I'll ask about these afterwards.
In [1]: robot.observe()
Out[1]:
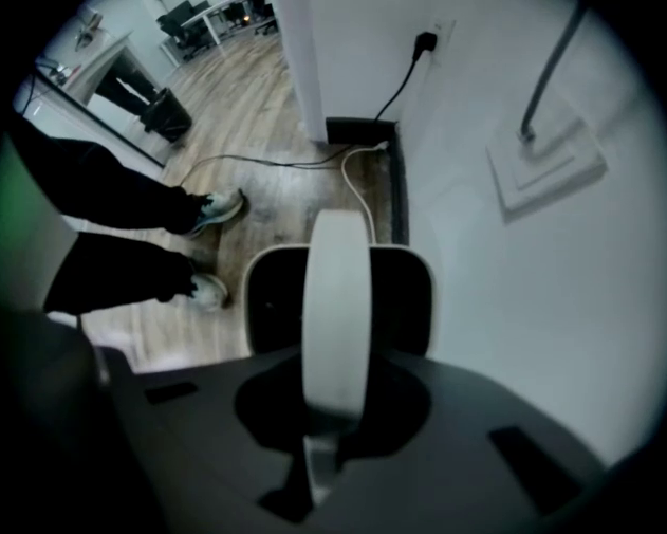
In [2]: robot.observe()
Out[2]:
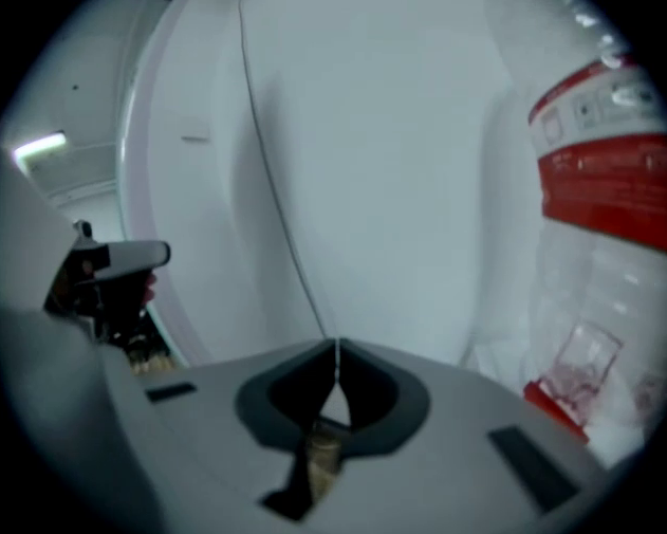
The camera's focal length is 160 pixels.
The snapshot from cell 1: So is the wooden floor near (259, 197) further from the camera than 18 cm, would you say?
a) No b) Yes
b
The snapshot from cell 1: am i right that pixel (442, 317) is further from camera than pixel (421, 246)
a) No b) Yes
a
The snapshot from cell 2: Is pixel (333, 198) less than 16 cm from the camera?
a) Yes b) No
b
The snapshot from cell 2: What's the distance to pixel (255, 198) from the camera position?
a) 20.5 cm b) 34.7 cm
b
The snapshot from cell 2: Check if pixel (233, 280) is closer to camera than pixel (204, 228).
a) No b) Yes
a
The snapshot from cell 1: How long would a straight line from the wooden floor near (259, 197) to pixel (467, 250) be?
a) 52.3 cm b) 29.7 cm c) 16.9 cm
a
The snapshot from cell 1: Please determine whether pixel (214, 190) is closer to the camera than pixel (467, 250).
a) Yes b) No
b
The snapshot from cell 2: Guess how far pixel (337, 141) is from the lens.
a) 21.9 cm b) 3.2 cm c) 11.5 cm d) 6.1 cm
a
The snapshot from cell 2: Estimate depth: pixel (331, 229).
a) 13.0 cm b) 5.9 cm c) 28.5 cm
c
